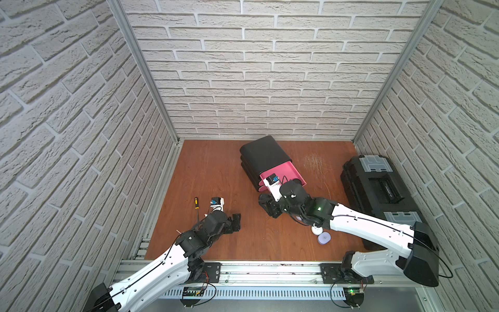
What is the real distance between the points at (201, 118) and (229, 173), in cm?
38.1
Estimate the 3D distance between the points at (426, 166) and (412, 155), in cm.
7.7
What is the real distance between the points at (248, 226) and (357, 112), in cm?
89.4
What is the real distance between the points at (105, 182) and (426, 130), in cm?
124.0
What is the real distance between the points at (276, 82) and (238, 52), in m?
0.23
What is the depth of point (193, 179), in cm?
103.9
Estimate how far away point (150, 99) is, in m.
0.98
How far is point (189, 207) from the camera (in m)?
0.94
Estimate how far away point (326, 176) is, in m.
1.06
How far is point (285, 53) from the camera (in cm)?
85.3
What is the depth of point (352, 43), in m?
0.82
